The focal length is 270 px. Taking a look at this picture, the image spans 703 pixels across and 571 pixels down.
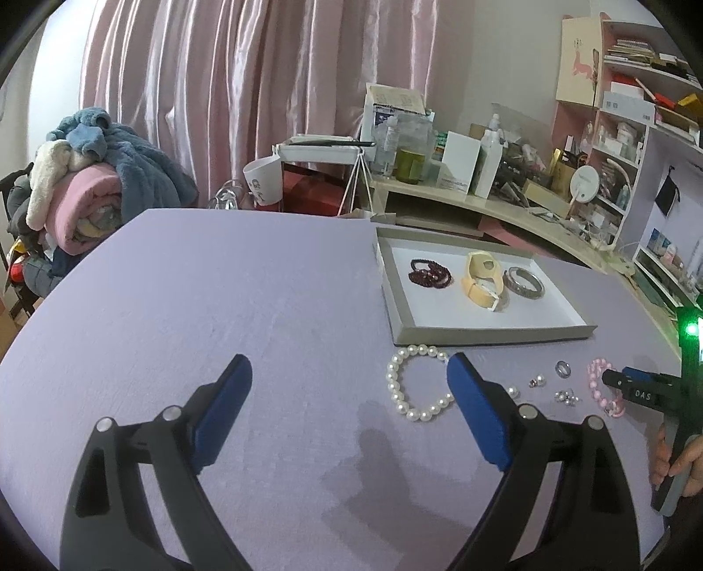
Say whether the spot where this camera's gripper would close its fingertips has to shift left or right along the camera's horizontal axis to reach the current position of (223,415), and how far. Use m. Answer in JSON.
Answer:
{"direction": "left", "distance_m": 0.043}

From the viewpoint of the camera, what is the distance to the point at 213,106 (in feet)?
2.472

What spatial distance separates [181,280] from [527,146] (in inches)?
51.28

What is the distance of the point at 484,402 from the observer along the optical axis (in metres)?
0.076

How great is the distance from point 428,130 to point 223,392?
2.805 feet

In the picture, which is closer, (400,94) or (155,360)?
(155,360)

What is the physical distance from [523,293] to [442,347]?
0.185 metres

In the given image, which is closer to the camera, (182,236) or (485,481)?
(485,481)

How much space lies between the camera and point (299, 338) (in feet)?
0.759

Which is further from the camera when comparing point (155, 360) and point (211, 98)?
point (211, 98)

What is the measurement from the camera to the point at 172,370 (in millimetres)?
179

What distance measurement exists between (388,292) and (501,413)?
0.202m

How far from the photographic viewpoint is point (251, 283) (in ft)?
0.928

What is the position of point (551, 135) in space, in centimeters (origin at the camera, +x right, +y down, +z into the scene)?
(98.5, -74.2, 89.3)

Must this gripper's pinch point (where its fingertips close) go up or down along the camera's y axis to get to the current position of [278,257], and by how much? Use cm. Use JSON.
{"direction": "up", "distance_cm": 7.1}

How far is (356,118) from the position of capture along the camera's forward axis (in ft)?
2.961

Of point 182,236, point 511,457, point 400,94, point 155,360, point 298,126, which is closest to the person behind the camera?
point 511,457

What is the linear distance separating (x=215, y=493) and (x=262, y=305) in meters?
0.180

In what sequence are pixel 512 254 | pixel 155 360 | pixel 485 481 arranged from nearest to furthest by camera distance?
pixel 485 481
pixel 155 360
pixel 512 254

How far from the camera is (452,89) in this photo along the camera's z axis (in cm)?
83.4

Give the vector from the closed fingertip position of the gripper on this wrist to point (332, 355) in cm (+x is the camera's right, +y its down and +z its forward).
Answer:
(-1.5, 2.2, 9.1)

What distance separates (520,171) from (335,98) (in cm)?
79.9

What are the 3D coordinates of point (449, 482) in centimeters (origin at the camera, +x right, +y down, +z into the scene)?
(6.7, 13.3, 13.9)

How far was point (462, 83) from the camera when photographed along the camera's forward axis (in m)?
0.815

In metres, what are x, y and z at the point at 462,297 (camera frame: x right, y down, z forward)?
(0.135, 0.012, 0.307)

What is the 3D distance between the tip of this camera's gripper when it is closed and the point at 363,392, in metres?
0.080

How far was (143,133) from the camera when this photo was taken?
2.543 ft
